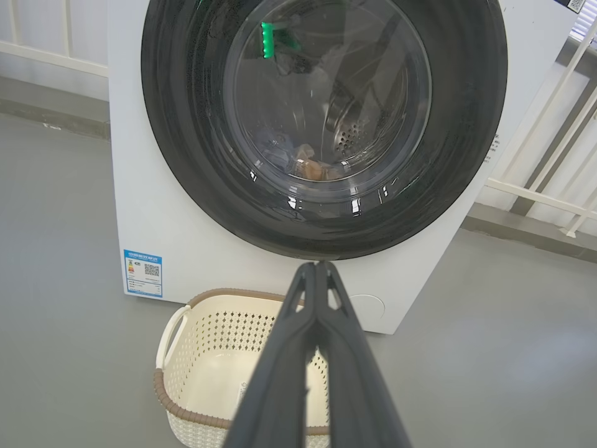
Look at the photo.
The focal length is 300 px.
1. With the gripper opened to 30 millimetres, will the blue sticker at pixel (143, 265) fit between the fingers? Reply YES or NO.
NO
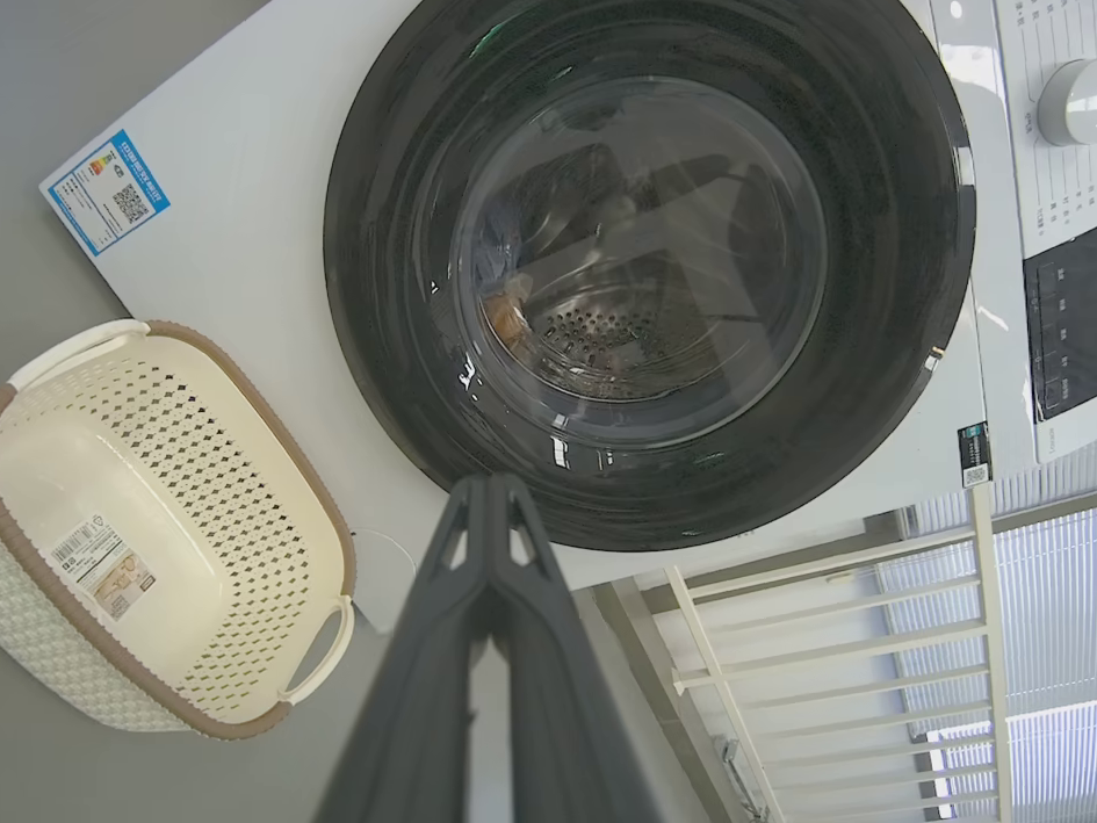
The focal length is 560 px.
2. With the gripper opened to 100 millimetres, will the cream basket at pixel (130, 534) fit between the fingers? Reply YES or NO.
NO
